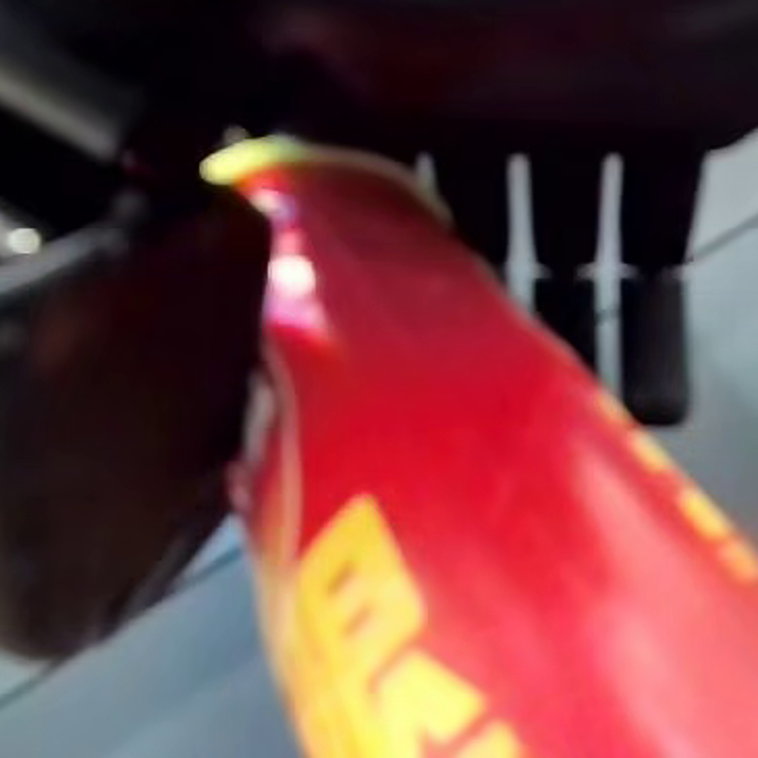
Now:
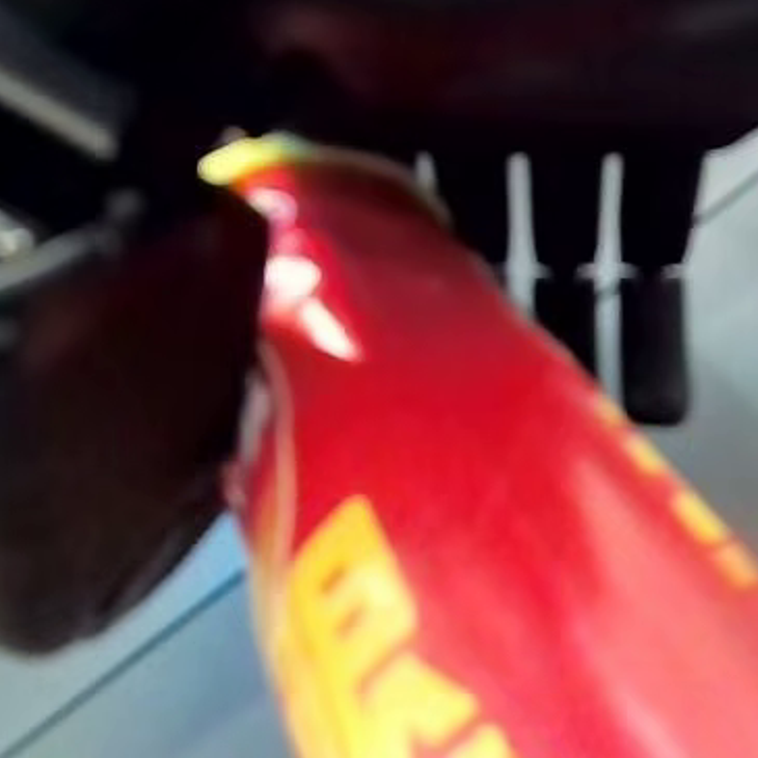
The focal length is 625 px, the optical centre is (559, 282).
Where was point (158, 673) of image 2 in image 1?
[208, 584]
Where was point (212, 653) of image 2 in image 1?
hidden
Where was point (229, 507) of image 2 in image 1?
on the gripper
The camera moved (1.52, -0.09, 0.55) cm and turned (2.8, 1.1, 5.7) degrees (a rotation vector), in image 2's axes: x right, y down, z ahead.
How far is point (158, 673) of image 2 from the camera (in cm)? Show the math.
In image 1: (208, 584)
Lens distortion: small
With the camera's turn undone = (208, 584) rotated by (-2.8, -1.1, -5.7) degrees = (217, 662)
Shift in x = 217 − 158 = 59 px
Pixels from centre = 217 − 559 = -342 px
Depth = (focal length × move right − pixels from centre × move ahead) / shift = (625 × 1.52 − (-342) × 0.55) / 59 = (950 − (-188.1)) / 59 = 1138.1 / 59 = 19.3 cm
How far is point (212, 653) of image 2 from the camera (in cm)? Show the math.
In image 1: hidden, so can't triangulate
Depth by eye ≈ 19.5 cm
